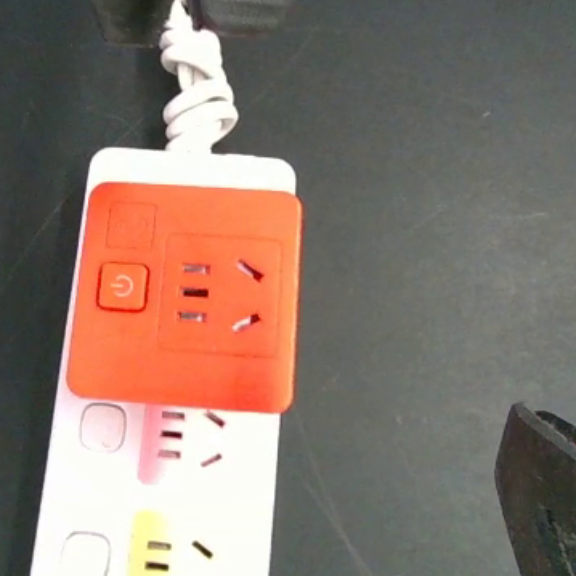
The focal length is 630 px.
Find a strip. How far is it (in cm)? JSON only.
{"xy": [114, 514], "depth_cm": 20.9}
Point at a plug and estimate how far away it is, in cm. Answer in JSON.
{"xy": [193, 296], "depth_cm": 16.7}
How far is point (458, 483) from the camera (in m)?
0.232
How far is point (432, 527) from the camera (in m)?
0.229
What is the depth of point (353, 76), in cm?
27.5
